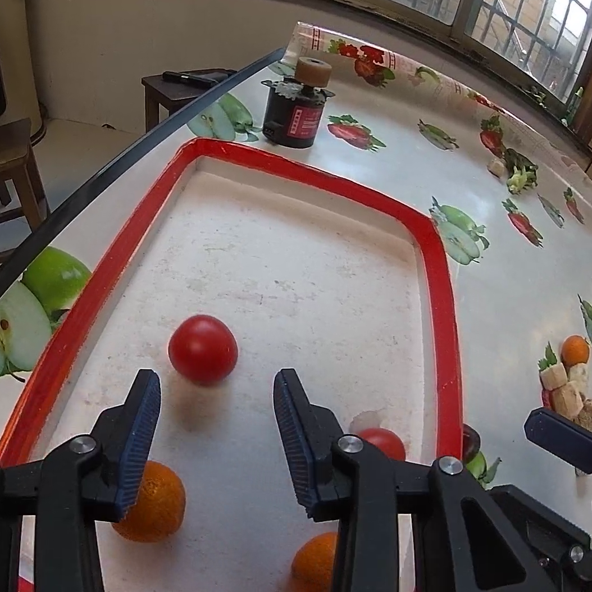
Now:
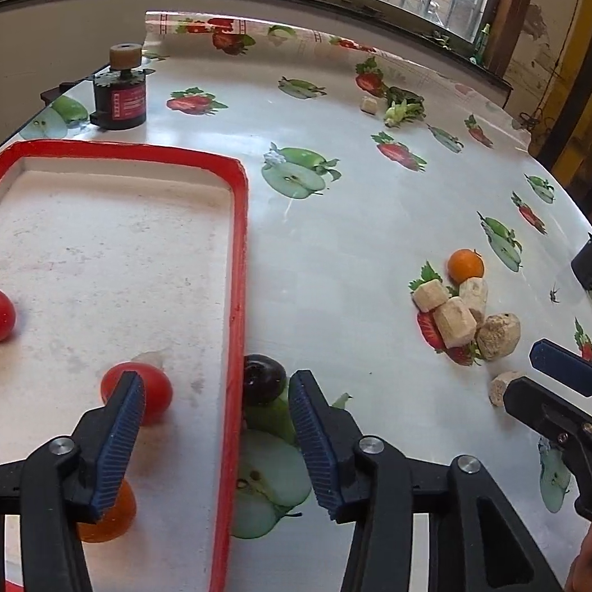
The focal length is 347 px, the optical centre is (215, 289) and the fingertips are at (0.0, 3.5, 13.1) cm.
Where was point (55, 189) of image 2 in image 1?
[244, 203]
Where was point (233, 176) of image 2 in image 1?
[427, 235]
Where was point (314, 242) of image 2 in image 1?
[477, 312]
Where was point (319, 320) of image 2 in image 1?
[485, 391]
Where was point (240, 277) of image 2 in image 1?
[453, 346]
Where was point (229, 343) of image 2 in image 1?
[438, 410]
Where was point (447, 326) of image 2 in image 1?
[564, 405]
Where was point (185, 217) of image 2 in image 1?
[383, 268]
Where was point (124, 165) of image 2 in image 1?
[319, 195]
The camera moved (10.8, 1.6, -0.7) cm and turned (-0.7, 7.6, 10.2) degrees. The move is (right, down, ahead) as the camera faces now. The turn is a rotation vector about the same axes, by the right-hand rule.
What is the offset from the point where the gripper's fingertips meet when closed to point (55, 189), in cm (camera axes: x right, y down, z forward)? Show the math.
Same point in image 1: (244, 203)
Lens distortion: too large to triangulate
Estimated depth ≈ 25.5 cm
Right of the camera ≈ -13.1 cm
Down from the camera ≈ -8.2 cm
From the fingertips = (right, down, depth) − fingertips = (-13.1, -8.2, 25.5) − (0.0, 3.5, 13.1) = (-13.1, -11.7, 12.4) cm
Between the fingers? no
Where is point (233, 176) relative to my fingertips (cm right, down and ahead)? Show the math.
Same point in image 1: (427, 235)
Lens distortion: too large to triangulate
Estimated depth ≈ 26.1 cm
Right of the camera ≈ 1.4 cm
Down from the camera ≈ -8.8 cm
From the fingertips = (right, down, depth) − fingertips = (1.4, -8.8, 26.1) − (0.0, 3.5, 13.1) = (1.4, -12.3, 13.0) cm
Between the fingers? no
